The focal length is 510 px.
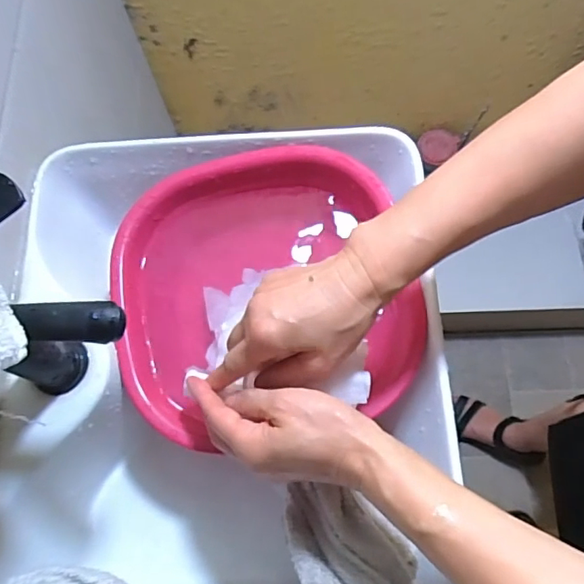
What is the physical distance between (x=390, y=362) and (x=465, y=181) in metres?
0.164

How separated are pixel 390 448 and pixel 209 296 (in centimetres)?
25.6

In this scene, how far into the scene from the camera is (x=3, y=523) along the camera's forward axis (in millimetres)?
388

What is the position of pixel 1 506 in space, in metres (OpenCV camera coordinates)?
(-0.231, 0.170, 0.391)

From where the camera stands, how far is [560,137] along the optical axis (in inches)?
12.28

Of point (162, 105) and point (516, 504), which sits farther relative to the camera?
point (516, 504)

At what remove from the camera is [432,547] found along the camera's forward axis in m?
0.294

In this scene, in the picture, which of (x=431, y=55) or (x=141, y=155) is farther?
(x=431, y=55)

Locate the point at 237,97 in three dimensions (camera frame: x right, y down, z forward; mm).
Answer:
(-110, -386, 1012)

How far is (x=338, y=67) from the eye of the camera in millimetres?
948

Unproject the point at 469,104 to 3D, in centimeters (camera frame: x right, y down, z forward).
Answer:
(35.4, -37.4, 103.3)

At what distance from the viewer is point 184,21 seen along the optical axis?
83.5 centimetres

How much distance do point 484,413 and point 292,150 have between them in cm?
90.4

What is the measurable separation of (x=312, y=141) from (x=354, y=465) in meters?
0.314

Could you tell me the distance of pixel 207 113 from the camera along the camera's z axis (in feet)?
3.420

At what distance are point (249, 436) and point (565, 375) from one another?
1111mm

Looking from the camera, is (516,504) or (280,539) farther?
(516,504)

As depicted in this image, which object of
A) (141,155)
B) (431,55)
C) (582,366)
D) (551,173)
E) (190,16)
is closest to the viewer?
(551,173)

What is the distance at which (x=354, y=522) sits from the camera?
1.316 ft

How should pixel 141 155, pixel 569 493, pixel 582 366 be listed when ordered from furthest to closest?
pixel 582 366, pixel 569 493, pixel 141 155

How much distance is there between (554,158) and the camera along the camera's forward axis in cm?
31.6

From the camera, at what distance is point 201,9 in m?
0.813

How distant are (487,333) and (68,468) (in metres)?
1.070
